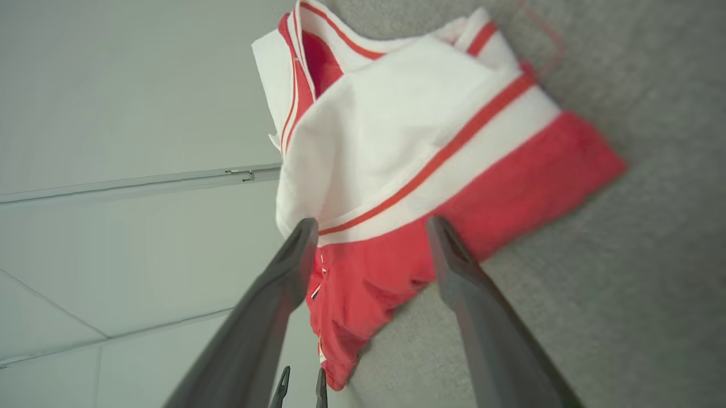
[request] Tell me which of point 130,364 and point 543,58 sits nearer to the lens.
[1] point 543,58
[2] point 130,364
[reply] 1
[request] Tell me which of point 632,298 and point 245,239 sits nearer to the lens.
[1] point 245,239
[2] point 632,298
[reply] 2
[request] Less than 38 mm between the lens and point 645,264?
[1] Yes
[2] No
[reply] 2
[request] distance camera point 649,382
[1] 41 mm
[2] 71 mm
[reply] 2
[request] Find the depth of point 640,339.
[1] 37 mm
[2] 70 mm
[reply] 2
